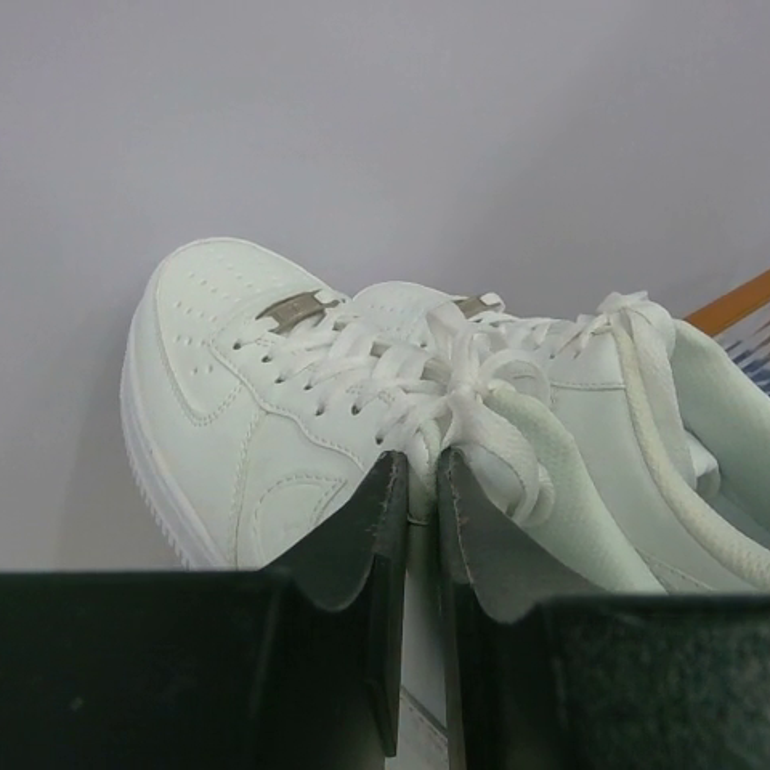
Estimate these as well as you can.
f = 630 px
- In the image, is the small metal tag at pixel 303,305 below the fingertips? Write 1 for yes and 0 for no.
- 0.
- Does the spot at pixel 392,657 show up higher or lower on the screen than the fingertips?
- Lower.
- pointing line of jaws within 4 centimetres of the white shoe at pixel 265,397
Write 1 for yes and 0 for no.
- 0
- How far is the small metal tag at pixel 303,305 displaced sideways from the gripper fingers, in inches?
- Left by 1.7 inches.
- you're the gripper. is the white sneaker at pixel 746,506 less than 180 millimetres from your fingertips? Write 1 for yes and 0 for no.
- 1
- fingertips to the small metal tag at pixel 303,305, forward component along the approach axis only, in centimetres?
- About 8.5 centimetres.
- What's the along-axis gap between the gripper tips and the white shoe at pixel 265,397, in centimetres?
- About 4.4 centimetres.
